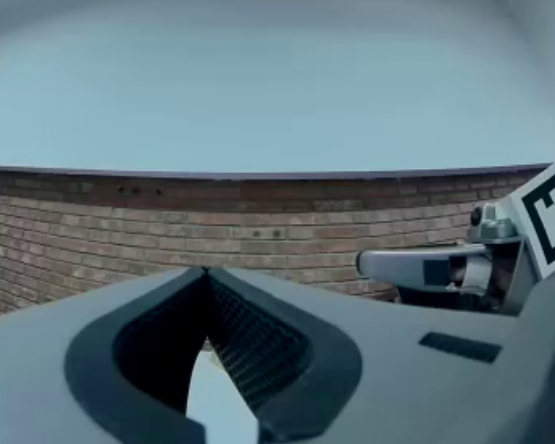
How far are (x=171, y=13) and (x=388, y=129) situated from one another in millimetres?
1528

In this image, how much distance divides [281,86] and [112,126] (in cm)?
90.2

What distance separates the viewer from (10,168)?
2.787 ft

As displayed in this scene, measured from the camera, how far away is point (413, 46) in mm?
1303

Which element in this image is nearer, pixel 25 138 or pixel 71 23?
pixel 25 138

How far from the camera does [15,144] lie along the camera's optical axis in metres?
0.842

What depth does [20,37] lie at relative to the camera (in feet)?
2.923

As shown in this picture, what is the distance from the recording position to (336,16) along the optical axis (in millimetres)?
1261

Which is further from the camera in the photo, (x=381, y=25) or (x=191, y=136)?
(x=381, y=25)

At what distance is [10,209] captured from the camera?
0.939 m

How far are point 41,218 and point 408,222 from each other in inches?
76.67

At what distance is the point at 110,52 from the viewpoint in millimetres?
998

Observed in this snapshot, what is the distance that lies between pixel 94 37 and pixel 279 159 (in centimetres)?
151.6

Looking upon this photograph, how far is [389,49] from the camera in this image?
126.7 cm

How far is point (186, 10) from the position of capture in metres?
1.116

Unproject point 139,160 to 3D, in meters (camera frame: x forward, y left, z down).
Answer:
(0.952, 0.615, -0.253)

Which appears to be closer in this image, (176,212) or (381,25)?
(176,212)

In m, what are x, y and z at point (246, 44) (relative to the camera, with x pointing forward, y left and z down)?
(1.128, 0.136, -0.993)

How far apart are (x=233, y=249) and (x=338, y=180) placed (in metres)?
0.608

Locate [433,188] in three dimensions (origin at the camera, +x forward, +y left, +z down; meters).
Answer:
(1.302, -0.860, -0.141)

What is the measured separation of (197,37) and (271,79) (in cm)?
55.5
